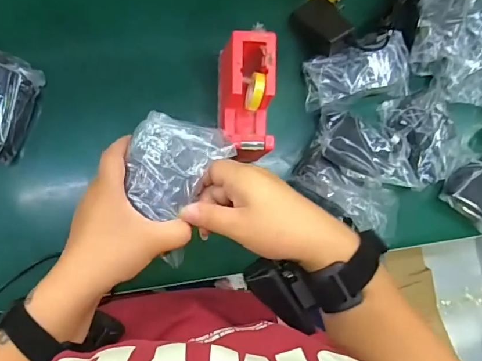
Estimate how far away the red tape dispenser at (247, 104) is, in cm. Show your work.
Endpoints: (250, 29), (248, 163)
Actual size ~ 15.1 cm
Apparent size = sqrt((250 - 248)**2 + (163 - 29)**2) = 134 px
Focal length ~ 440 px
Depth = focal length * actual size / apparent size = 440 * 15.1 / 134 = 49.6 cm
